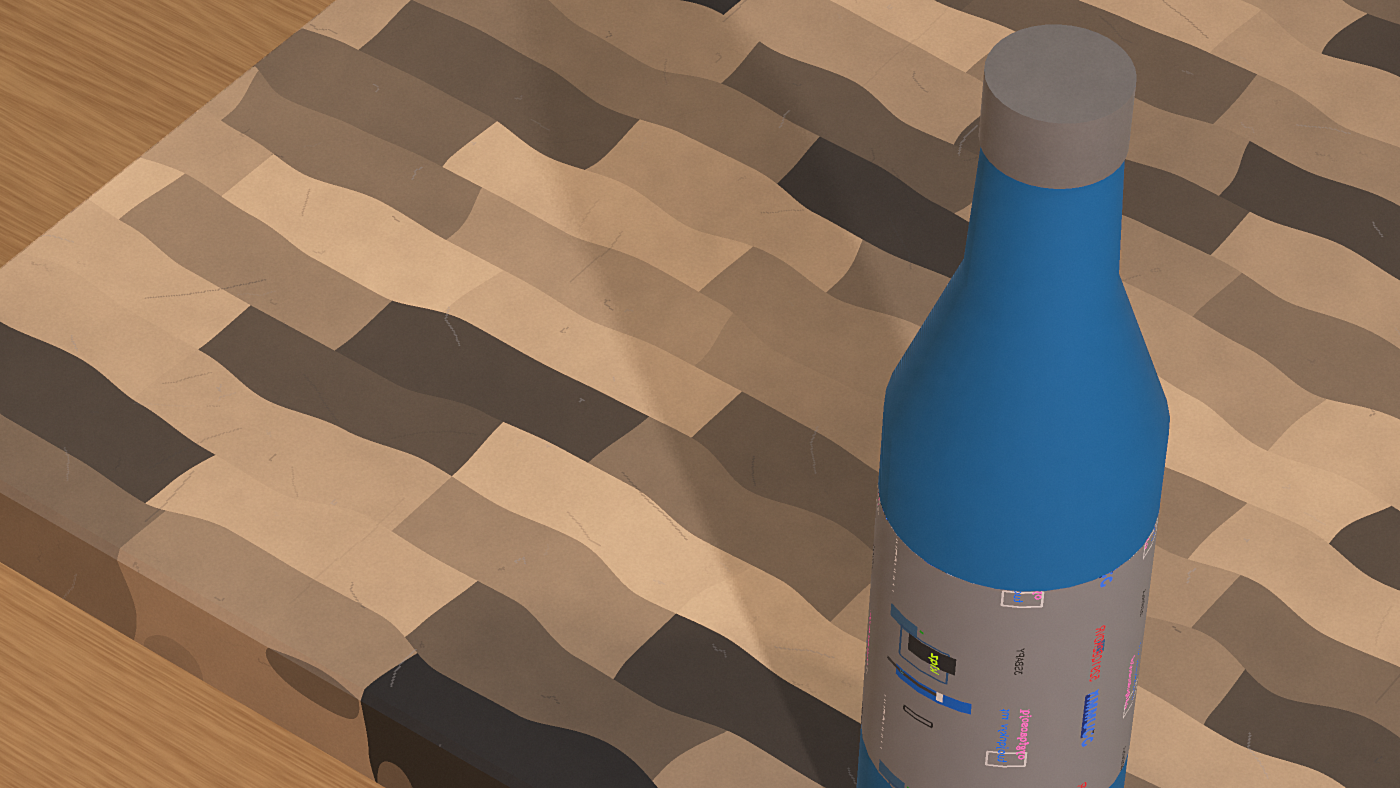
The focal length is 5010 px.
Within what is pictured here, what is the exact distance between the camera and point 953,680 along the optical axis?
1.066 m

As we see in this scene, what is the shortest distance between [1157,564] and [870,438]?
0.080 metres

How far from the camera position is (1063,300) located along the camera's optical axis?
3.297 feet

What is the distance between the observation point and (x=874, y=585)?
1.078m

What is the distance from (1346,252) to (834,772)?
22.7 centimetres

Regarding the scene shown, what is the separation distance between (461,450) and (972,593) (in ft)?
0.723

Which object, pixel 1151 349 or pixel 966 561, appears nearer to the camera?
pixel 966 561

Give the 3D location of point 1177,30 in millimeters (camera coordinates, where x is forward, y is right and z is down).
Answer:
(1354, 129, -98)

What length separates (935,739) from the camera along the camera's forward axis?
108.1 centimetres

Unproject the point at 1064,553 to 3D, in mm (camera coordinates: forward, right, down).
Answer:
(1036, 75, 33)

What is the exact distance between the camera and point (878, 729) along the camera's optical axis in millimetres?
1098

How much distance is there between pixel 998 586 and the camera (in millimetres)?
1042

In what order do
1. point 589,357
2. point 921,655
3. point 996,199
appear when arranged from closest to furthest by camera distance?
point 996,199, point 921,655, point 589,357

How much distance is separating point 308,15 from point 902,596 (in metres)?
1.301

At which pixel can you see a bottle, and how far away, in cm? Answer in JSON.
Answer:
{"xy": [1021, 458], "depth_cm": 102.2}

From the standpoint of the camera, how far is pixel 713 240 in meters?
1.289

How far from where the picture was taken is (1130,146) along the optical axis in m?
1.319

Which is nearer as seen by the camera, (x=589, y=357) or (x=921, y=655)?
(x=921, y=655)
